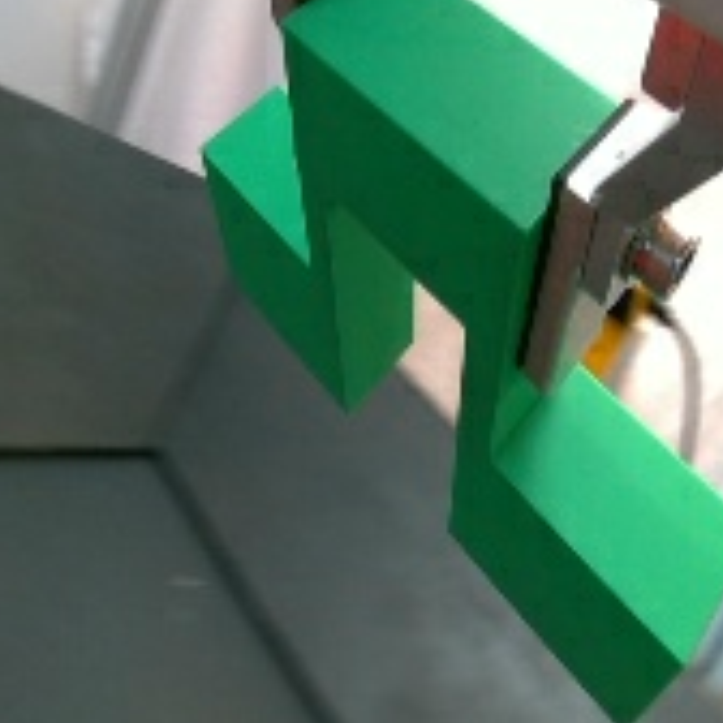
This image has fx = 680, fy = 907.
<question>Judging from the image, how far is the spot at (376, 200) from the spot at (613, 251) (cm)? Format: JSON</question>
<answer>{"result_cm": 4.8}</answer>
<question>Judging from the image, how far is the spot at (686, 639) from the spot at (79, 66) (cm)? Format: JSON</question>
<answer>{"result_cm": 109.8}</answer>
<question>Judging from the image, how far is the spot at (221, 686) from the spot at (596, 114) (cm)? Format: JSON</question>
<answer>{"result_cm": 40.8}</answer>
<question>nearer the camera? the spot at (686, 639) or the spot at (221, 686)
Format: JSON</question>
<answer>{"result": "spot at (686, 639)"}</answer>
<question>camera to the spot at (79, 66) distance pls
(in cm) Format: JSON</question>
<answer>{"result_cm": 103.4}</answer>
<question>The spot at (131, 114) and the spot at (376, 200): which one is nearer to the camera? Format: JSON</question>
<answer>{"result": "spot at (376, 200)"}</answer>
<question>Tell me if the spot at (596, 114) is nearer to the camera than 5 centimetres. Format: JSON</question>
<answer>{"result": false}</answer>
